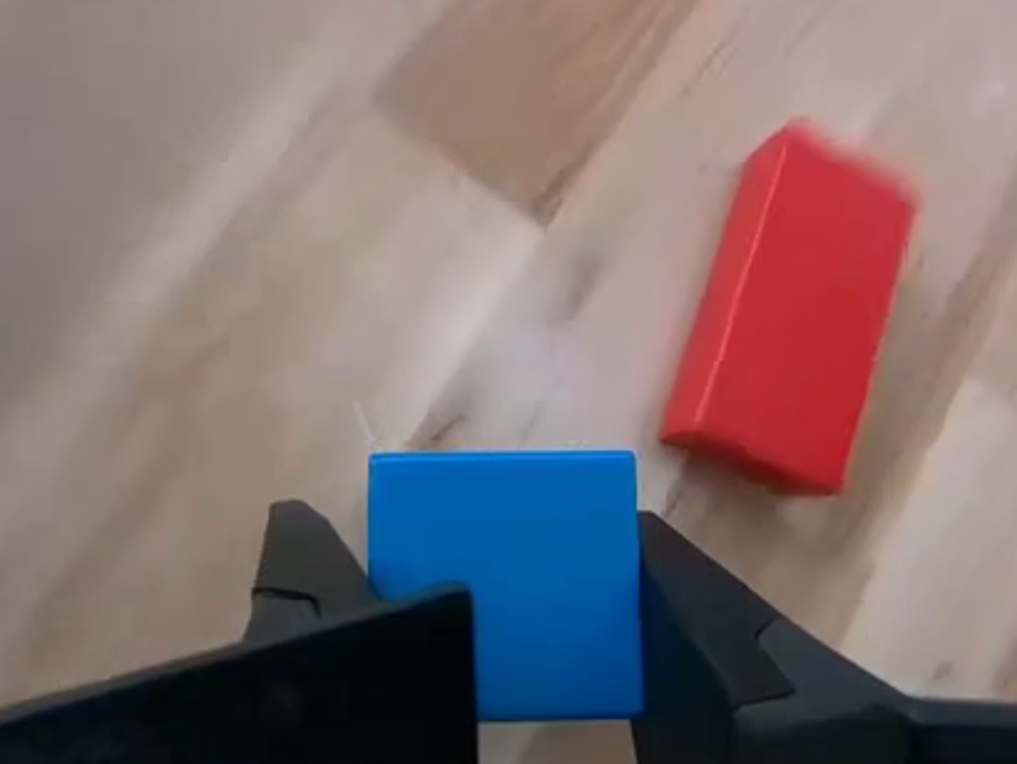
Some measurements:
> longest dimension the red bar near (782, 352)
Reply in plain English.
around 6.1 centimetres
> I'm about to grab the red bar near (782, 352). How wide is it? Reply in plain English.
3.2 centimetres wide.
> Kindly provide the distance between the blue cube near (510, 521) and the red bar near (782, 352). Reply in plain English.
Just about 7.1 centimetres.
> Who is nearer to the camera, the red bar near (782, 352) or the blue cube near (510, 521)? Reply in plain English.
The blue cube is in front.
